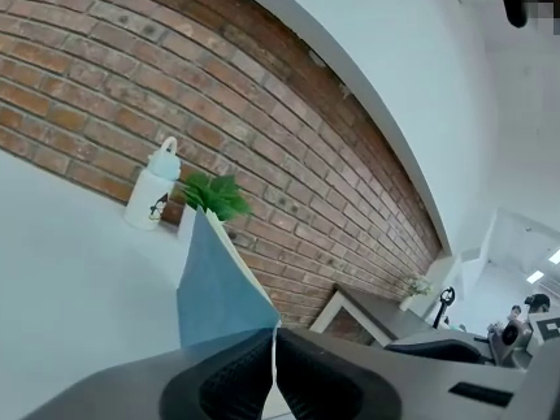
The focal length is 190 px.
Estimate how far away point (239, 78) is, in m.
0.472
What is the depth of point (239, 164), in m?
0.574
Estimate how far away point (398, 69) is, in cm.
51.0
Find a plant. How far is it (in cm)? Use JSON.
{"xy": [212, 193], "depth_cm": 45.1}
